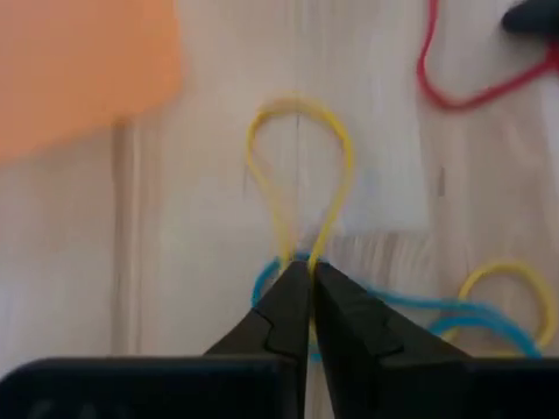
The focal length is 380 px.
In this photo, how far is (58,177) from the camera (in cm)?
12.3

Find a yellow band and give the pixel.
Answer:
(297, 175)

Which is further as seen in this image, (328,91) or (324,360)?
(328,91)

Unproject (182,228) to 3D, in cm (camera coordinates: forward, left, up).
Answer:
(12.1, 3.1, -0.6)

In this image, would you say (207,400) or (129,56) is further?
(129,56)

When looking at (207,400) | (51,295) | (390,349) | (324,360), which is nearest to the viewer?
(207,400)

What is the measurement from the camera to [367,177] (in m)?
0.125

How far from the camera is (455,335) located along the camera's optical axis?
0.115 meters

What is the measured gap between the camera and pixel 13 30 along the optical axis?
5.21 inches

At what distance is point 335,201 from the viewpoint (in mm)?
123

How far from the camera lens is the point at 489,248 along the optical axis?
0.397 feet

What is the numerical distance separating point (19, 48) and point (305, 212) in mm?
116

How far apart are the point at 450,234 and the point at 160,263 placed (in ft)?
0.306

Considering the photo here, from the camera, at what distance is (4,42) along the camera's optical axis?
5.17 inches

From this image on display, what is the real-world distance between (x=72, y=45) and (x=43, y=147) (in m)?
0.038

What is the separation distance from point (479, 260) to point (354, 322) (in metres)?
0.072

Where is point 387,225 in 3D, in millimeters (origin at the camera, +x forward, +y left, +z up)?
(122, -35, -5)

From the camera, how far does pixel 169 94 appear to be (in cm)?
13.0

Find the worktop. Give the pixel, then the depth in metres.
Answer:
(29, 279), 0.117 metres
